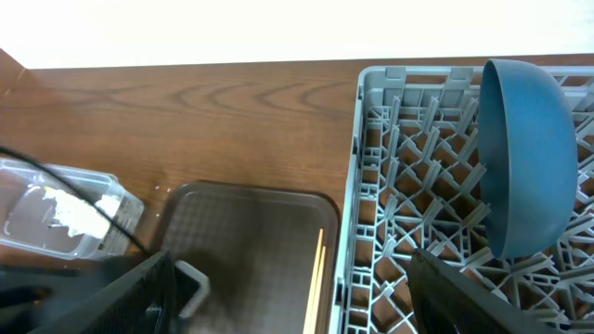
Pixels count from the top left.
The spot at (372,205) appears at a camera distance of 0.457 m.
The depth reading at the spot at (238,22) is 0.595 m.
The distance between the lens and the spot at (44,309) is 0.194 m.
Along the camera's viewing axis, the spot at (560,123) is 0.222 m out.
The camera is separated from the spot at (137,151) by 0.610 m.
